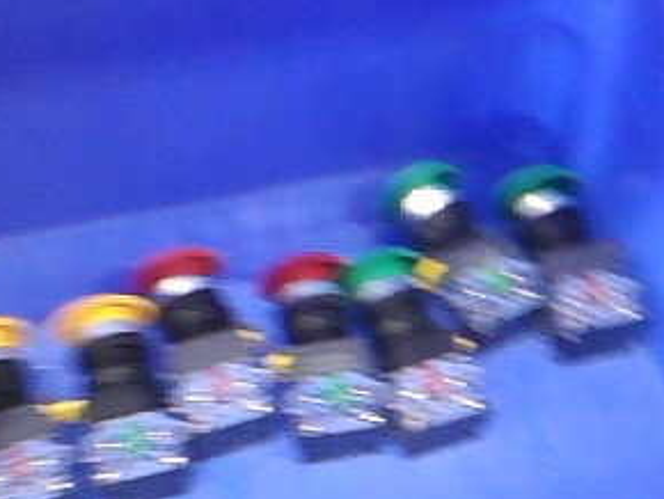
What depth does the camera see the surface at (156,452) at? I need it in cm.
40.1 cm
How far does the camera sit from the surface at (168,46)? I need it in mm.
417 mm
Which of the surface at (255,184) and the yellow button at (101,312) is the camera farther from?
The surface at (255,184)
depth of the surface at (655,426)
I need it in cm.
45.1 cm
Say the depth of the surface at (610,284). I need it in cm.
45.3 cm
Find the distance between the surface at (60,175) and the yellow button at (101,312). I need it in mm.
66 mm
